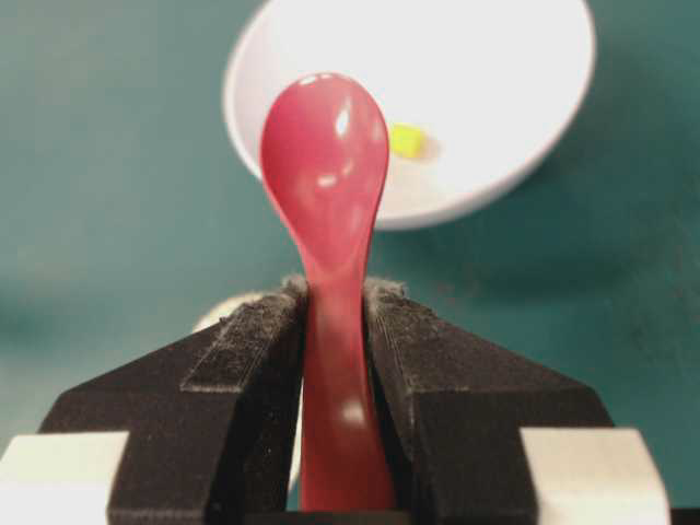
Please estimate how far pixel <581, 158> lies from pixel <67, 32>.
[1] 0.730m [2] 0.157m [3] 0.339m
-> 3
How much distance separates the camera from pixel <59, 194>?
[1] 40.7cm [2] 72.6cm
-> 1
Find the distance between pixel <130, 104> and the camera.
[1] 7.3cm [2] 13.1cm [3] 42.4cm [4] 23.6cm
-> 3
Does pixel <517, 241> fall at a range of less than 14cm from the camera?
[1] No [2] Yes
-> 1
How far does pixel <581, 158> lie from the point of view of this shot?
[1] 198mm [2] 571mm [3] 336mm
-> 3
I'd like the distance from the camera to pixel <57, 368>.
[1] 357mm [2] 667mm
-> 1
